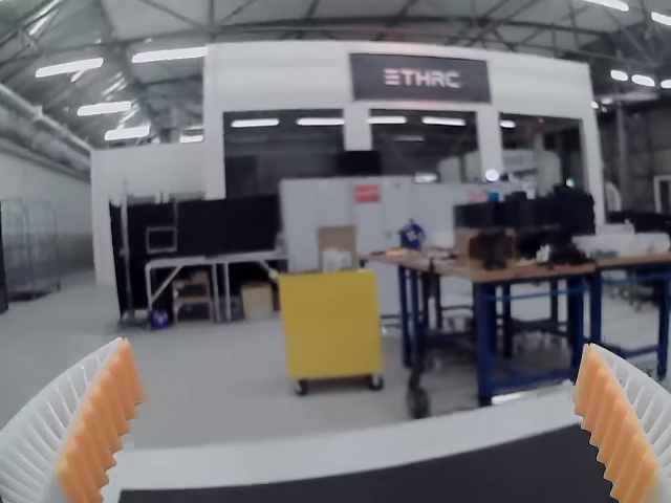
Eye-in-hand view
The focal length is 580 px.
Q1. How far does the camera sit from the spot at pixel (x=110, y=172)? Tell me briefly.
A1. Roughly 7.31 metres.

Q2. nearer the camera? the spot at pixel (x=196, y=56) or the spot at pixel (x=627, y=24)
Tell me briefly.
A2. Closer: the spot at pixel (x=627, y=24)

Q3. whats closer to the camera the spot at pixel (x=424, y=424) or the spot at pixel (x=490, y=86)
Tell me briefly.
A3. It looks like the spot at pixel (x=424, y=424) is nearer.

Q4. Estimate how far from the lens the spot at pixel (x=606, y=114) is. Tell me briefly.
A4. It's 6.09 metres away.

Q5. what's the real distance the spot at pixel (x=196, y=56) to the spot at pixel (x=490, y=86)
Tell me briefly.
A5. Around 3.74 metres.

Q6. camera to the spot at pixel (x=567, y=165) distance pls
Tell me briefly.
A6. About 6.41 metres from the camera.

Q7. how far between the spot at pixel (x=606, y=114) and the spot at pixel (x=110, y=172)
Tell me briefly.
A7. My estimate is 6.53 metres.

